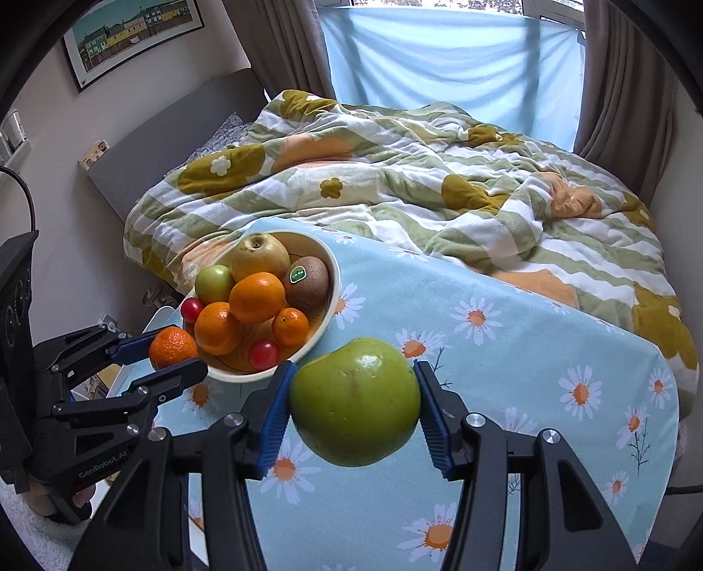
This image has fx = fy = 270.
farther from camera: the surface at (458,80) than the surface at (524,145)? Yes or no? Yes.
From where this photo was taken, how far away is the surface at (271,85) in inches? 44.9
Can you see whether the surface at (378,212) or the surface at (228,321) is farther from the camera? surface at (378,212)
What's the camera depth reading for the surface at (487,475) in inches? 2.0
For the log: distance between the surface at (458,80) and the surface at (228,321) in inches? 56.1
